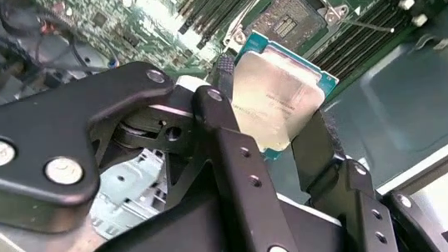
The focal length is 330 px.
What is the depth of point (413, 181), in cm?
20.7
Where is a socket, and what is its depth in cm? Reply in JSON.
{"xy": [294, 11], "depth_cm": 29.6}
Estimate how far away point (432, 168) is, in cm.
20.1
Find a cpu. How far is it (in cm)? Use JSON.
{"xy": [275, 100], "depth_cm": 14.7}
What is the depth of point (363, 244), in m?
0.079
